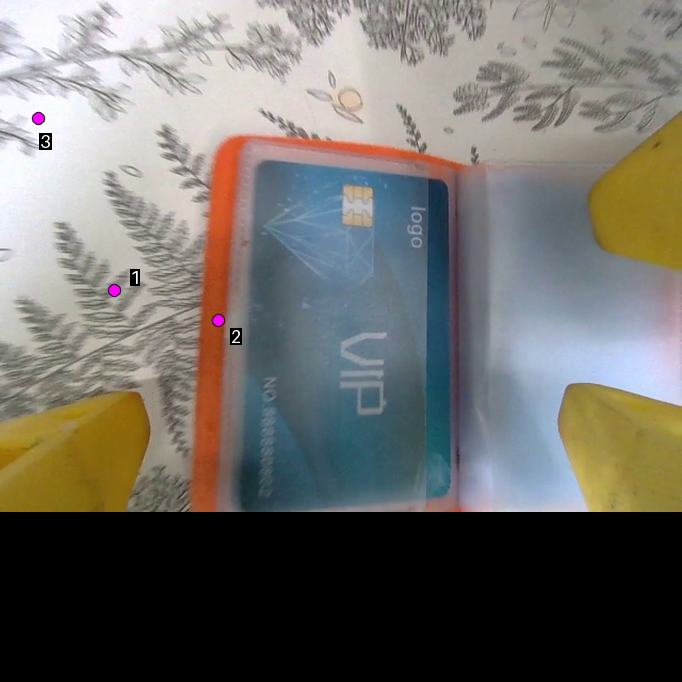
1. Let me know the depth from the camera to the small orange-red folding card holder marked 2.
about 10.5 cm
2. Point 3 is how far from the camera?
about 11.2 cm
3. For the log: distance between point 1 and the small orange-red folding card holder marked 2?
about 3.0 cm
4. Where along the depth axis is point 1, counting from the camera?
about 10.9 cm
